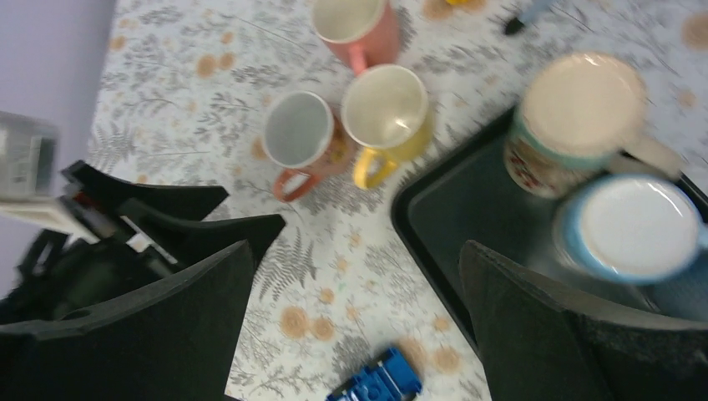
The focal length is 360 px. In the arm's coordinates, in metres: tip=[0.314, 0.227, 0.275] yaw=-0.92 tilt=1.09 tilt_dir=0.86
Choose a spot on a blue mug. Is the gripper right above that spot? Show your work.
Blue mug: pixel (630, 231)
Spot straight below the gripper: (450, 260)
Offset right in the picture ≈ 0.145 m
Offset up in the picture ≈ 0.018 m
Picture right, in the arm's axes = (cos(yaw), sin(yaw)) = (cos(-0.92), sin(-0.92)) = (0.606, -0.796)
Picture up, in the arm's axes = (-sin(yaw), cos(yaw)) = (0.796, 0.606)
Move = offset right × picture right + offset up × picture up = 0.145 × (0.606, -0.796) + 0.018 × (0.796, 0.606) = (0.102, -0.105) m
Target = tip + move = (0.314, 0.227) + (0.102, -0.105) = (0.416, 0.122) m
Length of the move = √(0.102² + (-0.105)²) = 0.146 m
Lined up (within 0.02 m)? 0.146 ≥ 0.02, so no
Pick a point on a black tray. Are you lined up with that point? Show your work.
Black tray: pixel (463, 204)
Spot straight below the gripper: (450, 260)
Offset right in the picture ≈ 0.018 m
Offset up in the picture ≈ 0.060 m
Picture right, in the arm's axes = (cos(yaw), sin(yaw)) = (cos(-0.92), sin(-0.92)) = (0.606, -0.796)
Picture up, in the arm's axes = (-sin(yaw), cos(yaw)) = (0.796, 0.606)
Move = offset right × picture right + offset up × picture up = 0.018 × (0.606, -0.796) + 0.060 × (0.796, 0.606) = (0.059, 0.022) m
Target = tip + move = (0.314, 0.227) + (0.059, 0.022) = (0.373, 0.249) m
Length of the move = √(0.059² + 0.022²) = 0.063 m
Lined up (within 0.02 m)? 0.063 ≥ 0.02, so no
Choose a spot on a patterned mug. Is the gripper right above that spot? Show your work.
Patterned mug: pixel (308, 145)
Spot straight below the gripper: (450, 260)
Offset right in the picture ≈ -0.136 m
Offset up in the picture ≈ 0.125 m
Picture right, in the arm's axes = (cos(yaw), sin(yaw)) = (cos(-0.92), sin(-0.92)) = (0.606, -0.796)
Picture up, in the arm's axes = (-sin(yaw), cos(yaw)) = (0.796, 0.606)
Move = offset right × picture right + offset up × picture up = -0.136 × (0.606, -0.796) + 0.125 × (0.796, 0.606) = (0.017, 0.184) m
Target = tip + move = (0.314, 0.227) + (0.017, 0.184) = (0.331, 0.411) m
Length of the move = √(0.017² + 0.184²) = 0.185 m
Lined up (within 0.02 m)? 0.185 ≥ 0.02, so no
